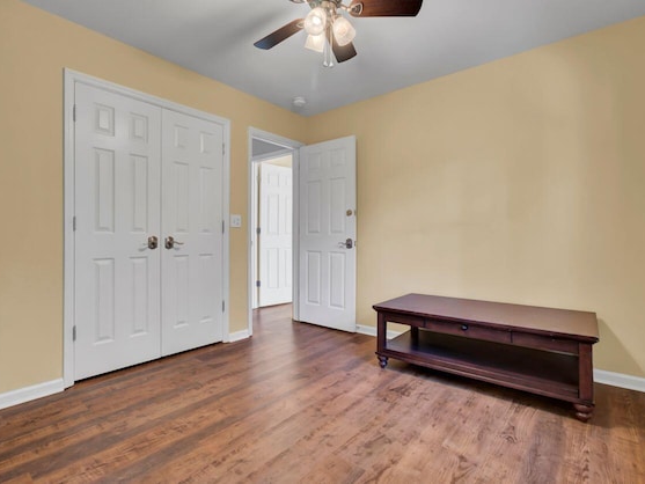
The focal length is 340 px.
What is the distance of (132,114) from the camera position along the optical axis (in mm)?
2496

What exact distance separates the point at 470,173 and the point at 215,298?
2444mm

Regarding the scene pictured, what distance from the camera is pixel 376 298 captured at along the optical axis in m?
3.41

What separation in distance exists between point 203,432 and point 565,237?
263 cm

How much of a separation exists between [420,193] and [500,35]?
1.28 m

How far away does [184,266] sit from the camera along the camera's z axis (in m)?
2.83

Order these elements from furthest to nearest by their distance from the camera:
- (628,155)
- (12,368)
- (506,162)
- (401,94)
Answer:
1. (401,94)
2. (506,162)
3. (628,155)
4. (12,368)

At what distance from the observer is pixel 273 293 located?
16.3ft

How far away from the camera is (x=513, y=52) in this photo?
2.64m

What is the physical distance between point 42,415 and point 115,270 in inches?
37.4

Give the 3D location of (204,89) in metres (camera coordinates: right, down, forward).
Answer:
(-1.04, -1.33, 2.96)

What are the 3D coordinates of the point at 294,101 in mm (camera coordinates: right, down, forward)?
(-287, -1429, 3468)

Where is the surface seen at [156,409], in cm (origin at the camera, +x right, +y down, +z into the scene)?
(-95, 96, 192)

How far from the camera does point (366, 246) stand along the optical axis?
137 inches

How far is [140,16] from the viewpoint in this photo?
2.14 m

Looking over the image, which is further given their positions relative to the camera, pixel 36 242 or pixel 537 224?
pixel 537 224

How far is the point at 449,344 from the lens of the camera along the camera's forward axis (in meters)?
2.66

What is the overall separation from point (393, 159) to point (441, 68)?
836 mm

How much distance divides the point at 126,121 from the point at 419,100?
2.45 meters

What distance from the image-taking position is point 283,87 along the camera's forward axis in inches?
125

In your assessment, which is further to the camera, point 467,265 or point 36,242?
point 467,265

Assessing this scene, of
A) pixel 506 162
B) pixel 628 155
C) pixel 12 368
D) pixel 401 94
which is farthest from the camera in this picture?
pixel 401 94

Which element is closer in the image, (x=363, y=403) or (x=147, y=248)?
(x=363, y=403)
